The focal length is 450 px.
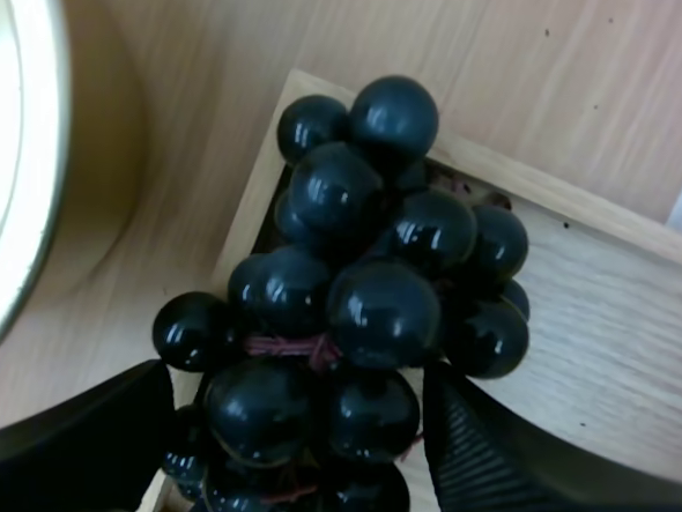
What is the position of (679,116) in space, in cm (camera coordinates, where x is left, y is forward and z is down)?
(-10.7, 13.9, -4.4)

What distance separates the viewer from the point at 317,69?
0.480 feet

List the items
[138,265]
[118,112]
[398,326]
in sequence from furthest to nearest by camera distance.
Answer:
[138,265]
[118,112]
[398,326]

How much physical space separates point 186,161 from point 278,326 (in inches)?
3.38

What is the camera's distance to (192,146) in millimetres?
153

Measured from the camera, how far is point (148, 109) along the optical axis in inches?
5.99

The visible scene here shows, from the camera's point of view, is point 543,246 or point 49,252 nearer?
point 49,252

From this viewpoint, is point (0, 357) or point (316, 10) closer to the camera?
point (316, 10)

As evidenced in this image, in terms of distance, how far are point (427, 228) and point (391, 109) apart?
0.030 m

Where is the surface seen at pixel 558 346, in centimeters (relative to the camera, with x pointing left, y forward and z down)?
(-7.0, 14.2, 2.9)

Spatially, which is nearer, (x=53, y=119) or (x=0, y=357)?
(x=53, y=119)

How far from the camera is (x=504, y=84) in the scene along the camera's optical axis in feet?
0.466

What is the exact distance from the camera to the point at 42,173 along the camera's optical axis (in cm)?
8.1

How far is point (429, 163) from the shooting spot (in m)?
0.132

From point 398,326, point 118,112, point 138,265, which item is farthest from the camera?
point 138,265

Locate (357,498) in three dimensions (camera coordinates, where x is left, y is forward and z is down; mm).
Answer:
(-4, 96, 52)

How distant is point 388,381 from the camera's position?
8.9cm

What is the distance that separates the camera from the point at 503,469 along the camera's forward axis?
0.220 ft

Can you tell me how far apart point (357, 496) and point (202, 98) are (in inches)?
5.04

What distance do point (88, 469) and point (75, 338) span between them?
99mm

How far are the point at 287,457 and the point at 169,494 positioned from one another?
9.2cm

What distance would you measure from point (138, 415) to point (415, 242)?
7.1 centimetres

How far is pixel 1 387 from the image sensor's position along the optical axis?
0.170m
